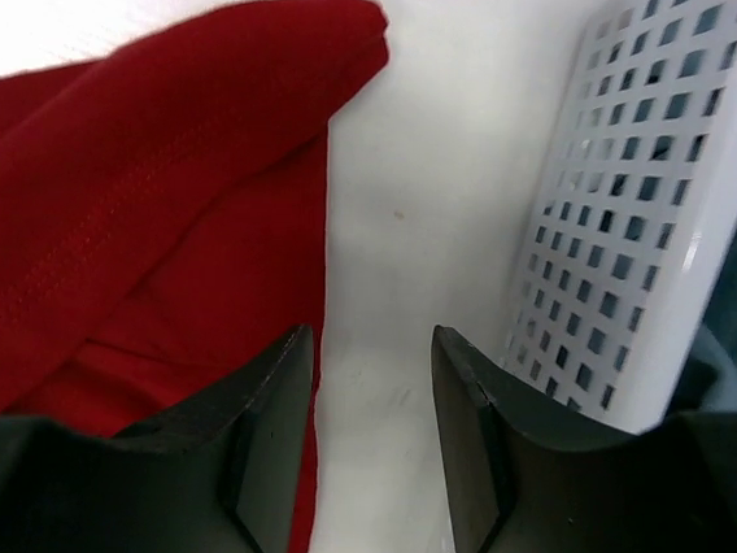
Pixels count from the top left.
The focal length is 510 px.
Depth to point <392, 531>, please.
Depth: 23.4 cm.
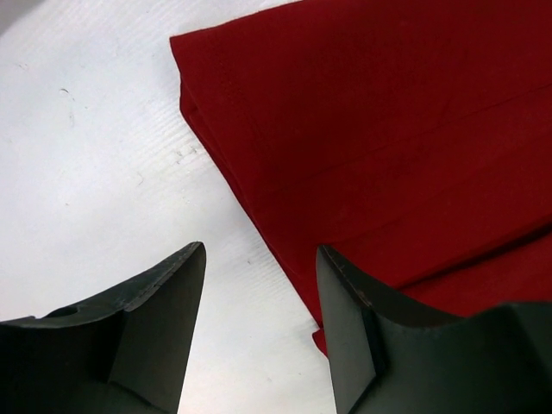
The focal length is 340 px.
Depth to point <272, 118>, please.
Depth: 18.7 cm.
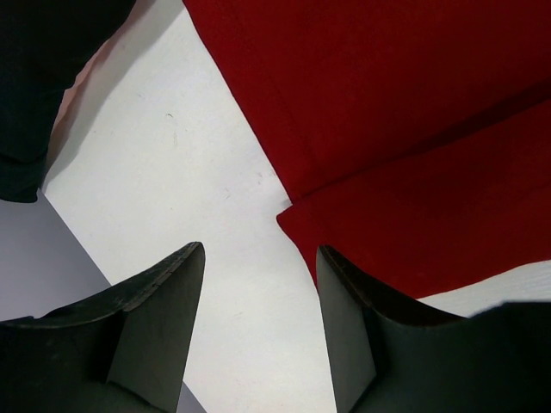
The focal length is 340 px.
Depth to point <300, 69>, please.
Depth: 17.9 cm.
